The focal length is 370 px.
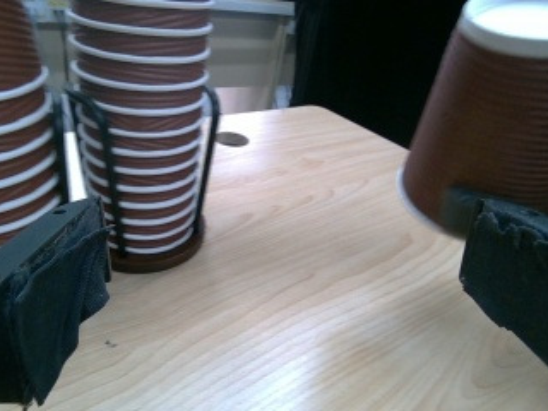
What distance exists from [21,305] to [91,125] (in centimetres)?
20.1

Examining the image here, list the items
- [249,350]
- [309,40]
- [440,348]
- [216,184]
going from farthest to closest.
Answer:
[309,40]
[216,184]
[440,348]
[249,350]

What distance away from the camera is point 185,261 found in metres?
0.300

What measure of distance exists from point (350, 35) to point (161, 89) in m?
1.506

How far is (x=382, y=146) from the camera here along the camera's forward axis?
591 millimetres

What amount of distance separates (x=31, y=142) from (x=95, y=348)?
0.128 m

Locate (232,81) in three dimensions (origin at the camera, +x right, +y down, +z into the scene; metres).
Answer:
(-0.214, -0.628, 1.868)

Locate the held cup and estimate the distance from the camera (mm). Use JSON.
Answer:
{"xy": [509, 110], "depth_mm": 168}

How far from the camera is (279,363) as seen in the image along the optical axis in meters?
0.238

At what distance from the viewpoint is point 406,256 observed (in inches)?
14.17

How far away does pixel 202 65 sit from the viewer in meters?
0.244

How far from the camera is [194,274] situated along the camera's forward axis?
11.42 inches

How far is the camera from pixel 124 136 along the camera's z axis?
0.750ft

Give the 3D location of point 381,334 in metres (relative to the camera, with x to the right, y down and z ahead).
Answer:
(0.076, 0.093, 0.273)

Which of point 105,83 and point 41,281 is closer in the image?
point 41,281

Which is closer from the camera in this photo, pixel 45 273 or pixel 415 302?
pixel 45 273

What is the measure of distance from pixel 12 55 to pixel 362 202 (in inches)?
13.89

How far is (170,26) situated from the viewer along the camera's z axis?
20.7cm
